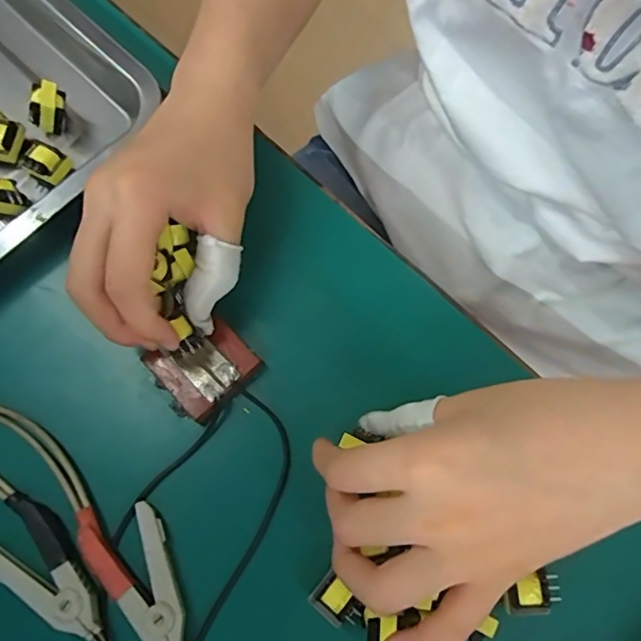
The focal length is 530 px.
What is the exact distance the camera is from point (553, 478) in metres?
0.188

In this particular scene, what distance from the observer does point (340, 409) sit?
0.292 metres

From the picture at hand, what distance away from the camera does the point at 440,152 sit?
0.417 metres

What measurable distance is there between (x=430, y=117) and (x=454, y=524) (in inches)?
12.77

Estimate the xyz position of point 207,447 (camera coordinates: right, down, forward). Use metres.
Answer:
(-0.062, 0.070, 0.285)

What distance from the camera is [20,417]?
0.942 ft

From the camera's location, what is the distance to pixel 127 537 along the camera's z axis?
0.269m

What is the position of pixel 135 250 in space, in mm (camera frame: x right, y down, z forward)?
(-84, -31, 241)

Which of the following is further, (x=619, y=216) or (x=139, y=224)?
(x=619, y=216)

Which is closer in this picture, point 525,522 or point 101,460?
point 525,522

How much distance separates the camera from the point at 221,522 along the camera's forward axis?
10.77 inches

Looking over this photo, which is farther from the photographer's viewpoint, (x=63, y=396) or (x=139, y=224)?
(x=63, y=396)

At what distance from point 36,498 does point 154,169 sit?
7.28 inches

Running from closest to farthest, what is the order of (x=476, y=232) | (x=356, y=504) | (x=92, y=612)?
(x=356, y=504) → (x=92, y=612) → (x=476, y=232)

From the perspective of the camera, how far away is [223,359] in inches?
11.42

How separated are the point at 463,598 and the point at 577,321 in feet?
0.868

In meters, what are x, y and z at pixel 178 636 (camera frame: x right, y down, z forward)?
(-0.069, 0.153, 0.245)

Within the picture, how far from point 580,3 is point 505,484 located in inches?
8.31

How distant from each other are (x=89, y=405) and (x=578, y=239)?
0.315 meters

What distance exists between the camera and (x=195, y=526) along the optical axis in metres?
0.273

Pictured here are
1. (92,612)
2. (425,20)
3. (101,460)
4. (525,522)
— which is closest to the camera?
(525,522)

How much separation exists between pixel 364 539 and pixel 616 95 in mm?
236

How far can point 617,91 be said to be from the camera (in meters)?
0.255
